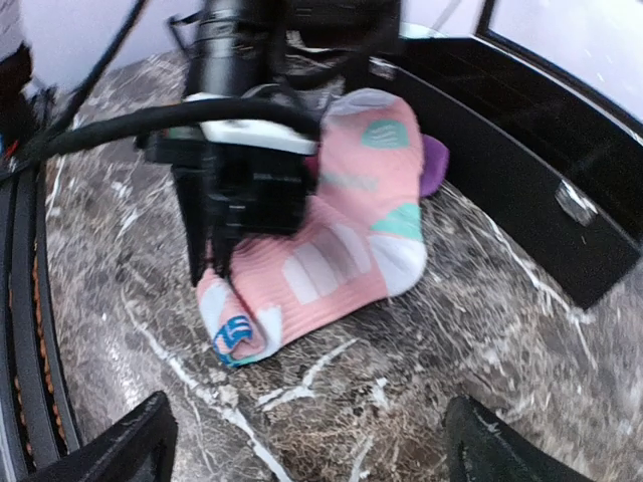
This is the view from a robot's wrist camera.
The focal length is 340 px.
Q: What is the depth value of point (130, 102)?
(a) 27.5 cm (b) 40.5 cm (c) 18.7 cm (d) 59.6 cm
A: (b) 40.5 cm
Q: Check whether the distance from the camera to point (399, 291) is below 34 cm.
(a) Yes (b) No
A: (a) Yes
Q: I'd like the distance from the camera to point (97, 25).
(a) 47.6 cm (b) 32.0 cm
A: (a) 47.6 cm
Q: Of point (338, 144) and point (222, 260), which sits deeper in the scene?
(a) point (222, 260) (b) point (338, 144)
A: (b) point (338, 144)
